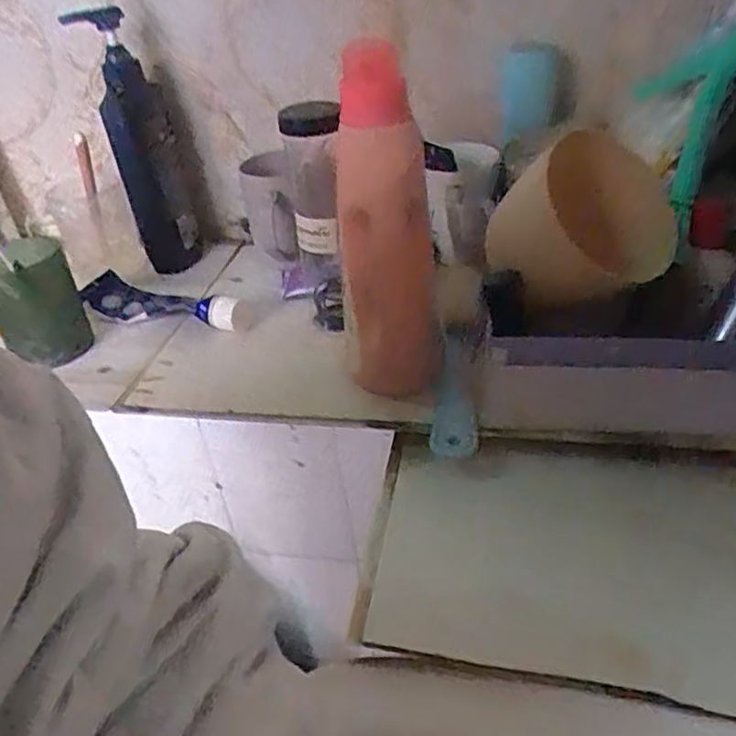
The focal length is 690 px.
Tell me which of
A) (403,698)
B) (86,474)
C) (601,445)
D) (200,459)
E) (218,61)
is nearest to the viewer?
(86,474)

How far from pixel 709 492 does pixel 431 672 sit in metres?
0.195

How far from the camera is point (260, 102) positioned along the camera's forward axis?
673 mm

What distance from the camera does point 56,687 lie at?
214 mm

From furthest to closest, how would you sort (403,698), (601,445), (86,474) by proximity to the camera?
(601,445), (403,698), (86,474)

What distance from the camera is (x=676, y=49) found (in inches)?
21.62

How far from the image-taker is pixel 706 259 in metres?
0.451

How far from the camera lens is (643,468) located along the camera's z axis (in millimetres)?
441

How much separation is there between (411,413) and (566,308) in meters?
0.130

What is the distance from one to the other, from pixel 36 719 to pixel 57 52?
679 mm

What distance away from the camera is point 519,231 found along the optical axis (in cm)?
46.6

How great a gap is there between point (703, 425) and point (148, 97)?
55.4 centimetres

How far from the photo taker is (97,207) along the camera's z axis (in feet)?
2.292

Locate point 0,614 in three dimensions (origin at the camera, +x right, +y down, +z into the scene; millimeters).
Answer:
(-104, 70, 196)

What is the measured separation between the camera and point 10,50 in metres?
0.708

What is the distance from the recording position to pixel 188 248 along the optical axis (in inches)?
28.24

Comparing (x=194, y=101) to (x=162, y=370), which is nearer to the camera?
(x=162, y=370)

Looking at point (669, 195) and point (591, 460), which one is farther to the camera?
point (669, 195)

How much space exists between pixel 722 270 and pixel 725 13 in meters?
0.240

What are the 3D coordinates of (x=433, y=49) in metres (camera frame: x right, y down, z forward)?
(0.049, -0.238, 0.512)

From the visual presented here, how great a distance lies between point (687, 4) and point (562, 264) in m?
0.200

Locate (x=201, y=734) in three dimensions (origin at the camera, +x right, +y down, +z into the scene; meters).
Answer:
(-0.057, 0.126, 0.238)

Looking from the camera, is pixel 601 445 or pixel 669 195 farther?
pixel 669 195
